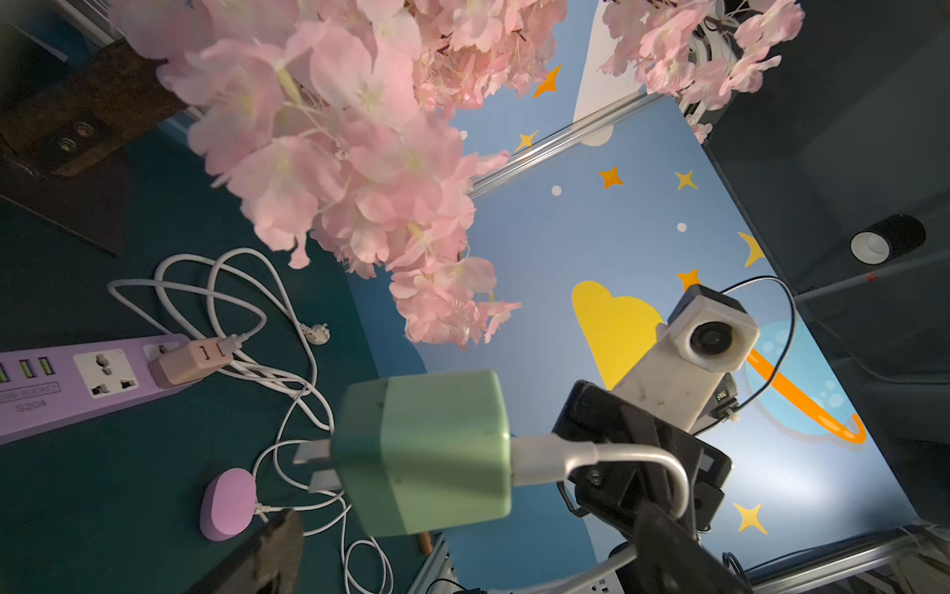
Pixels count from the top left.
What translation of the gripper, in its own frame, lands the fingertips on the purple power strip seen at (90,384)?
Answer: 27.8 centimetres to the left, 5.9 centimetres down and 13.7 centimetres forward
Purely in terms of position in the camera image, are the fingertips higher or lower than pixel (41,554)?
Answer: higher
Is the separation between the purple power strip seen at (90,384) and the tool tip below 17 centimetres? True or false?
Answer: false
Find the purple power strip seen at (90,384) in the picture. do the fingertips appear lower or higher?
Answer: lower
